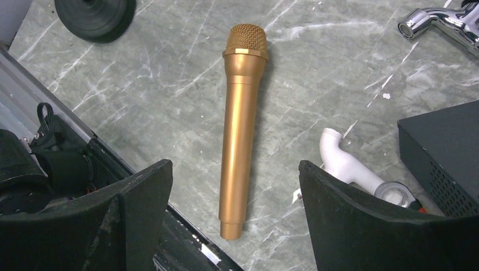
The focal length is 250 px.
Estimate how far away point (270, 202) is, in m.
0.28
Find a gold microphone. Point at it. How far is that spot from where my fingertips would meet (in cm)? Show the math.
Where the fingertips would meet: at (234, 165), depth ≈ 14.9 cm
Gold microphone: at (245, 55), depth ≈ 24.7 cm
Ahead = object depth − fingertip depth = 24.7 − 14.9 = 9.8 cm
Right of the fingertips ≈ 0.7 cm
Down from the fingertips ≈ -9.9 cm
Straight-line distance = √(ahead² + right² + down²) = √(9.8² + 0.7² + (-9.9)²) = 13.9 cm
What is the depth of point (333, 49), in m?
0.27
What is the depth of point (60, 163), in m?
0.30
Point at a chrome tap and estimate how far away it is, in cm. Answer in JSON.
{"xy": [456, 22], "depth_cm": 22.2}
